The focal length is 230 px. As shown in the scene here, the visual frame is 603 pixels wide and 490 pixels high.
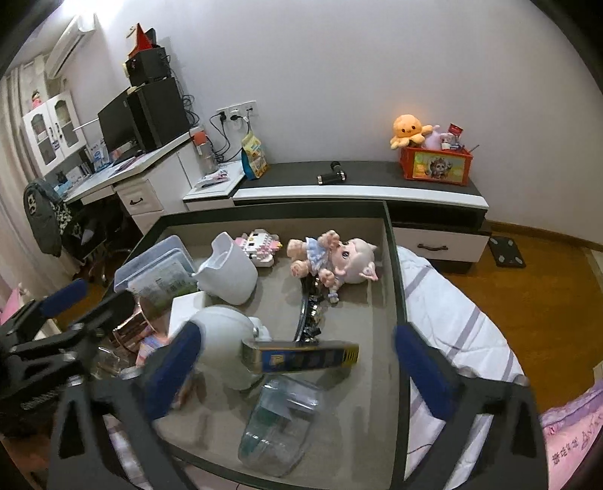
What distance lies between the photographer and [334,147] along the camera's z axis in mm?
1120

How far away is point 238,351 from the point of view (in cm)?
12.8

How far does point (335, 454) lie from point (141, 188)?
1.180 m

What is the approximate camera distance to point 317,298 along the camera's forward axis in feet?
0.642

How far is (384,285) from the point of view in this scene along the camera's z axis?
0.648 feet

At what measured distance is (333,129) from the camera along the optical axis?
104.8 cm

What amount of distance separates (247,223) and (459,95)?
122.5cm

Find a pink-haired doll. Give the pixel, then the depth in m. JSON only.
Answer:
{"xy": [335, 260], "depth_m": 0.198}

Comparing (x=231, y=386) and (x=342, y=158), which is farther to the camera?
(x=342, y=158)

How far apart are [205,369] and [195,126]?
140.9cm

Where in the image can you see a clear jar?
(281, 426)

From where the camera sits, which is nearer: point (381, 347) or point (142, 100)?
point (381, 347)

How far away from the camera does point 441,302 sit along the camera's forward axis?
0.181m

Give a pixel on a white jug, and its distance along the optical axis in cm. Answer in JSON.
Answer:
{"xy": [228, 273], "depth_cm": 19.4}

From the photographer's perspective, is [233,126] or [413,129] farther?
[233,126]

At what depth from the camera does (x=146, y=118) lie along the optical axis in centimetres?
81.6

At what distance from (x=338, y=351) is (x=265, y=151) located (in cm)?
128.5

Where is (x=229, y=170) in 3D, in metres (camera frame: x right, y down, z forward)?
(-0.375, -0.490, 1.196)

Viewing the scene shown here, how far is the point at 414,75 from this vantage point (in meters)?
0.726

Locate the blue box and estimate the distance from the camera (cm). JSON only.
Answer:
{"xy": [302, 356], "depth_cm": 12.1}

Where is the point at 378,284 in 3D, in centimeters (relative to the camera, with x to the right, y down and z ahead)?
(7.6, 2.4, 20.8)
